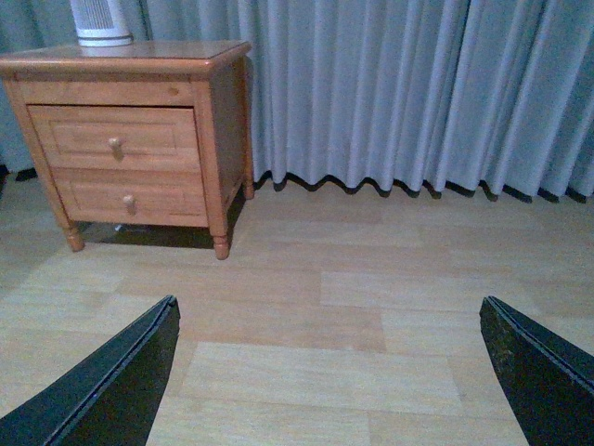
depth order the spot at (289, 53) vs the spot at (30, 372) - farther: The spot at (289, 53).
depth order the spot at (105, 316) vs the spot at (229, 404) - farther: The spot at (105, 316).
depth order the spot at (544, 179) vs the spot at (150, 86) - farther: The spot at (544, 179).
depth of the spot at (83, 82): 30.8in.
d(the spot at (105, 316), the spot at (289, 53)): 32.9in.
